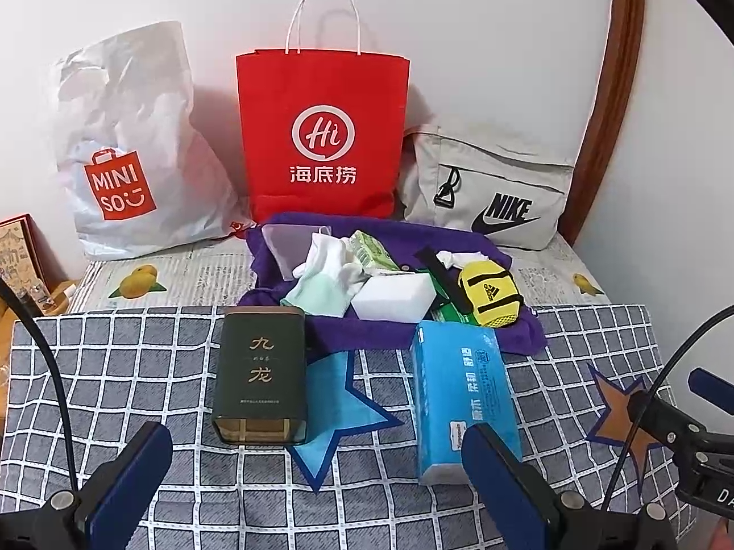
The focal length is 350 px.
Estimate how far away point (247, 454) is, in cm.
30.2
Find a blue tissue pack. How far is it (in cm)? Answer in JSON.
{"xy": [460, 373], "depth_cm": 29.9}
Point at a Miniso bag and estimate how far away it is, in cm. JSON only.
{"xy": [144, 181], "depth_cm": 36.9}
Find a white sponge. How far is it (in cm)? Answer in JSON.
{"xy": [403, 299], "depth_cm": 34.7}
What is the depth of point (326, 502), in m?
0.27
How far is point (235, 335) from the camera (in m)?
0.31
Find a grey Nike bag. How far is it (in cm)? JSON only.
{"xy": [479, 178], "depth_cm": 46.0}
